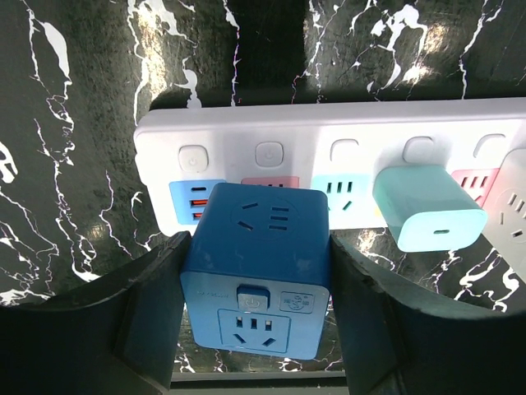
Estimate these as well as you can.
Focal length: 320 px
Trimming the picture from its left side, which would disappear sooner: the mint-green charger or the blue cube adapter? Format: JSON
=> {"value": "the blue cube adapter"}
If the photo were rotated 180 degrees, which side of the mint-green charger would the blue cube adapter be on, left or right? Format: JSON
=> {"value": "right"}
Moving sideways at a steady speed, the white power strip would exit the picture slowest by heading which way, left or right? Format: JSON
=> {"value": "left"}
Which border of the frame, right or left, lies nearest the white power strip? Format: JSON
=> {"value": "right"}
